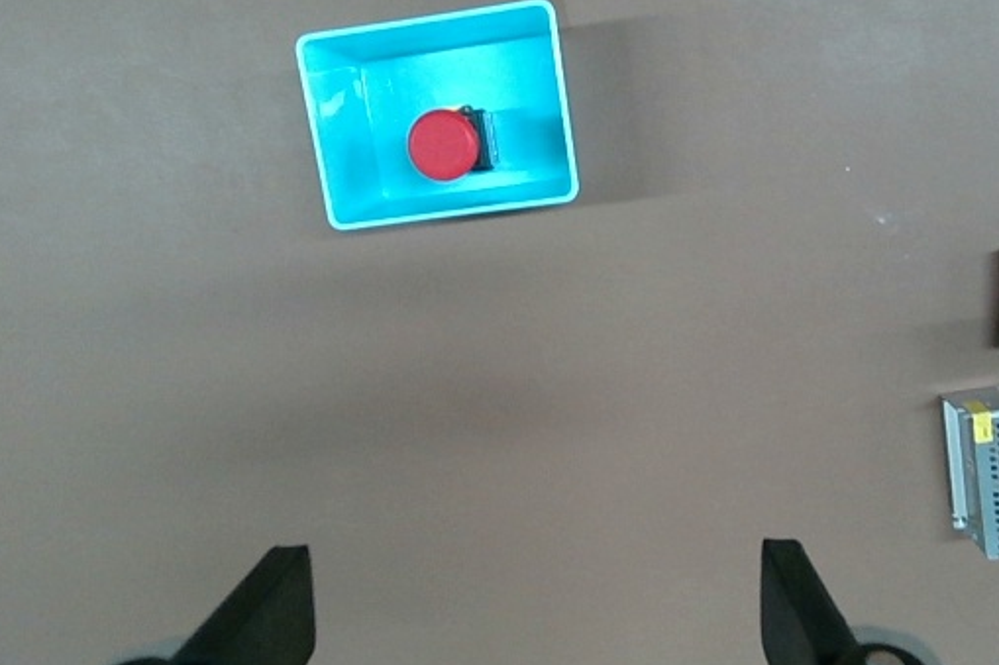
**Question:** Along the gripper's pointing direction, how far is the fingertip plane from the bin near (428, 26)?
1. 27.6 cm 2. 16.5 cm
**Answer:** 1

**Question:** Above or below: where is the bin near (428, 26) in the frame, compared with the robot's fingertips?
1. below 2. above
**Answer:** 2

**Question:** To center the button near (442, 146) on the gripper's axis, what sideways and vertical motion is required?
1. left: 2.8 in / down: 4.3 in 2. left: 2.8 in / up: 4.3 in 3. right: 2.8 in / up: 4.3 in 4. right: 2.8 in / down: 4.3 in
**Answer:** 2

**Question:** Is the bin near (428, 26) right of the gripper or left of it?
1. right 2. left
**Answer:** 2

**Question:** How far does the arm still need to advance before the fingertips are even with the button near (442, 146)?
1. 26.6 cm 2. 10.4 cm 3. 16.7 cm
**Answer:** 1

